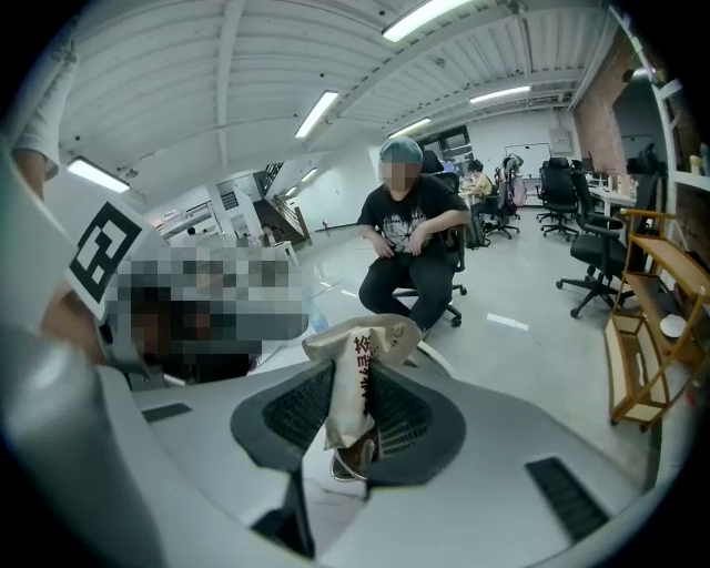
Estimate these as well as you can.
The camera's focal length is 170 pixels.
Q: which one closer to camera, the pale paper tea bag at (361, 371) or the spot at (219, 164)?
A: pale paper tea bag at (361, 371)
Q: which one closer to camera, the spot at (359, 243) or the spot at (208, 216)?
A: spot at (208, 216)
Q: which one closer to camera, the spot at (314, 281) or the spot at (458, 240)?
A: spot at (458, 240)
Q: which one closer to camera, the spot at (426, 281) or the spot at (478, 262)?
A: spot at (426, 281)
Q: Can you measure the pale paper tea bag at (361, 371) to the spot at (478, 262)? [feet]
A: 7.2
